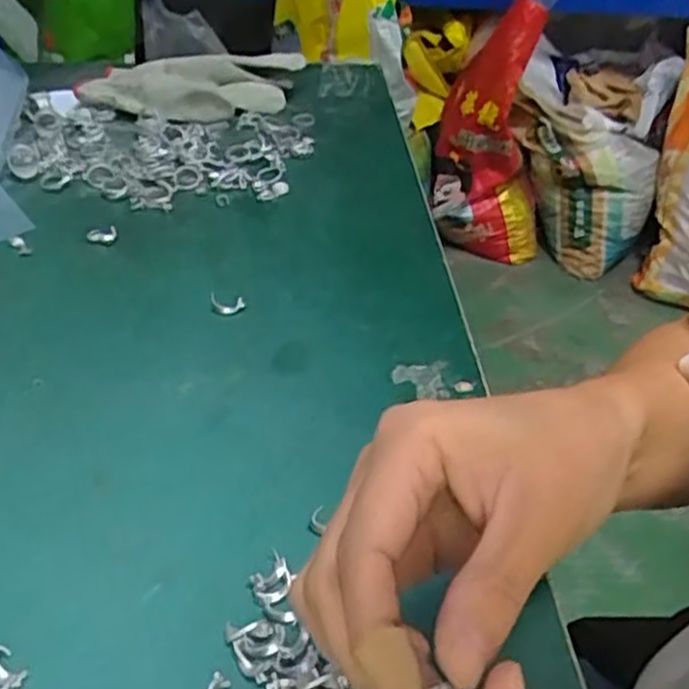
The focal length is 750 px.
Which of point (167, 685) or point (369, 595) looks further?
point (167, 685)

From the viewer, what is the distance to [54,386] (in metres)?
0.415

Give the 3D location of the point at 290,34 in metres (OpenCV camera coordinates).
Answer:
(-0.124, -0.706, 1.684)

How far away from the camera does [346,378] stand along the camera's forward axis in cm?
42.9

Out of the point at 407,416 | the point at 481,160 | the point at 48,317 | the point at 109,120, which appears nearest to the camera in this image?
the point at 407,416

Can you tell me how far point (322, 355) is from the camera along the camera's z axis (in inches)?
17.36

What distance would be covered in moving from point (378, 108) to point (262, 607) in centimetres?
51.6

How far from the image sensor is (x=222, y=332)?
452 mm

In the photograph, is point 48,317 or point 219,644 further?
point 48,317

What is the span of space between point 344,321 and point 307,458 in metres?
0.114

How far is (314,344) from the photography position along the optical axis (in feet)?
1.475

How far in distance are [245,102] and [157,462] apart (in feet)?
1.347

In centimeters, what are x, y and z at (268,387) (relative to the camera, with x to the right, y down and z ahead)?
(-4.2, 2.4, 41.6)

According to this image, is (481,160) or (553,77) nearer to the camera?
(481,160)

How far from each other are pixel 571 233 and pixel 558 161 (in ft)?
0.575

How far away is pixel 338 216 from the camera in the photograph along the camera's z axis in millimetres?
565

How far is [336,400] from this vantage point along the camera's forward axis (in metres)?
0.416

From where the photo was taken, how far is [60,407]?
0.404 meters

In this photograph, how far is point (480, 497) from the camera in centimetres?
21.3

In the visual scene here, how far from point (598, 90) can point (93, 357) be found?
1759 millimetres

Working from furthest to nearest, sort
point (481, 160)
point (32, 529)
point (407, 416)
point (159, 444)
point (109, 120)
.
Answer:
point (481, 160)
point (109, 120)
point (159, 444)
point (32, 529)
point (407, 416)

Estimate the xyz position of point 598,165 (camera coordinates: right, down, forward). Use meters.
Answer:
(0.589, -0.417, 1.734)

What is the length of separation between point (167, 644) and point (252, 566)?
4.9 centimetres
